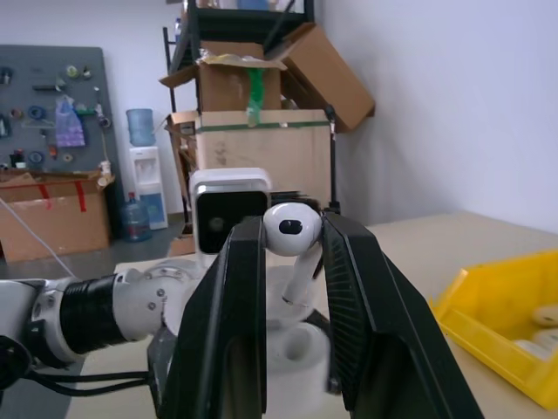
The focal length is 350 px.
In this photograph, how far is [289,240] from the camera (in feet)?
0.322

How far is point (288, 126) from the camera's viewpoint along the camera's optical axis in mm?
919

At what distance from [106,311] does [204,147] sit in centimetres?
69.0

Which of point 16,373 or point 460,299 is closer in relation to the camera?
point 16,373

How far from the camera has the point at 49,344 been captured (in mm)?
253

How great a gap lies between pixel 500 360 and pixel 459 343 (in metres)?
0.047

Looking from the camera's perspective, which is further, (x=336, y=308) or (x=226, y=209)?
(x=226, y=209)

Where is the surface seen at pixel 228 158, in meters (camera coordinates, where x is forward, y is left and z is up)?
(0.913, 0.121, 0.135)

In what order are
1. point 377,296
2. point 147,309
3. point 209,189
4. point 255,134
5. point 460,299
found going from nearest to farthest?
point 377,296, point 209,189, point 147,309, point 460,299, point 255,134

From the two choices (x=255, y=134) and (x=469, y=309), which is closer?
(x=469, y=309)

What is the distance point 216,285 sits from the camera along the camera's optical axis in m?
0.067

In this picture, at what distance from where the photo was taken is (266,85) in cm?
91.5

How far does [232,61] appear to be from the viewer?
881 mm

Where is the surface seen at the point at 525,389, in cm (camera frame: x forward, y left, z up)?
(29.4, -21.6, -15.6)

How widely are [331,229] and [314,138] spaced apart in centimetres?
87.0

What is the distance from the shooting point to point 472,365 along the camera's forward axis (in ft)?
1.115

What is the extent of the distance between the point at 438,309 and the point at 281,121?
655 millimetres

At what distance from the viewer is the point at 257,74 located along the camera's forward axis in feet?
2.962

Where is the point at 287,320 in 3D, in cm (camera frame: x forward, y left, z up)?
(14.8, -0.5, -4.8)

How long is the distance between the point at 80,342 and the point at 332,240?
25.6cm

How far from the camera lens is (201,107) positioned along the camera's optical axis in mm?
916

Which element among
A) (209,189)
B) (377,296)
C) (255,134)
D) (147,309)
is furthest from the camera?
(255,134)

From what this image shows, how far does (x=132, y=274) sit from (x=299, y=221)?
219 millimetres
